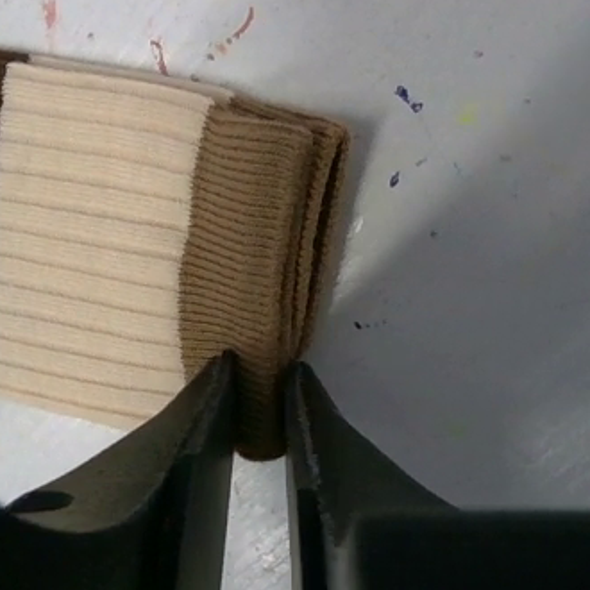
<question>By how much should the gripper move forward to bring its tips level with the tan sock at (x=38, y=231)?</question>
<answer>Approximately 27 mm</answer>
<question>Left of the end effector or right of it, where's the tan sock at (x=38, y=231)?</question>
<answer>Left</answer>
